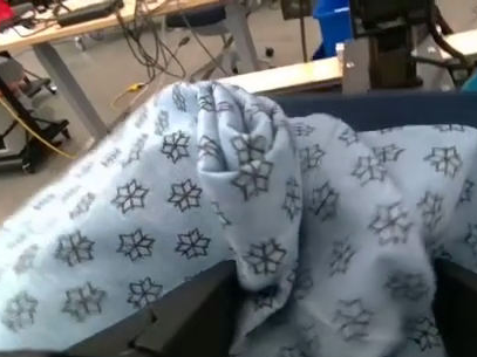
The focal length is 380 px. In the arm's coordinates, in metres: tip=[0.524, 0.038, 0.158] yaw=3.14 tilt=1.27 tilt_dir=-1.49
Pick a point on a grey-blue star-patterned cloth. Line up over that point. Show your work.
Grey-blue star-patterned cloth: pixel (306, 222)
Where the gripper would land: (332, 280)
Offset right in the image ~ -0.003 m
Offset up in the image ~ 0.003 m
Image right, in the arm's axes = (cos(yaw), sin(yaw)) = (cos(3.14), sin(3.14)) = (-1.000, 0.002)
Image up, in the arm's axes = (-sin(yaw), cos(yaw)) = (-0.002, -1.000)
Move = offset right * image right + offset up * image up = -0.003 * (-1.000, 0.002) + 0.003 * (-0.002, -1.000) = (0.003, -0.003) m
Target = tip + move = (0.524, 0.038) + (0.003, -0.003) = (0.527, 0.035) m
Distance to move = sqrt(0.003**2 + (-0.003)**2) = 0.004 m
Lined up already (within 0.02 m)? 0.004 < 0.02, so yes
